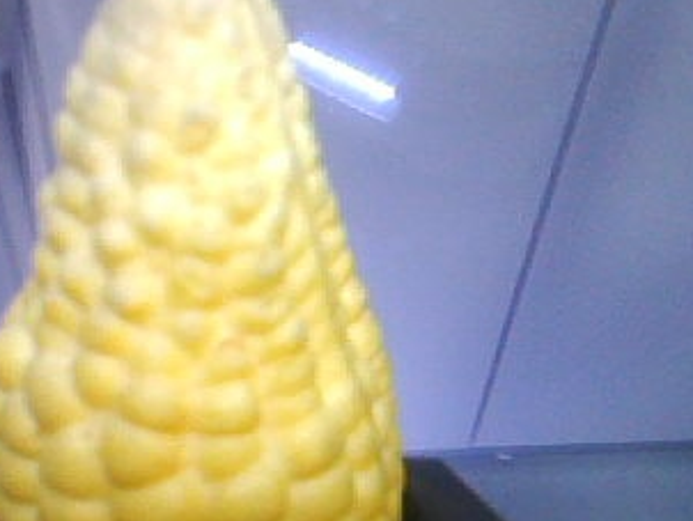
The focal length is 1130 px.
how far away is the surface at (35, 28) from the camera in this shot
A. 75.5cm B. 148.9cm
A.
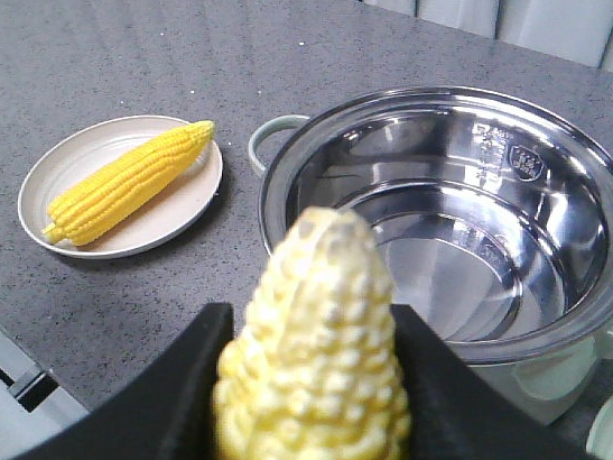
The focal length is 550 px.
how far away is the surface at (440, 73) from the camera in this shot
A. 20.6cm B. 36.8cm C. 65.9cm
C.
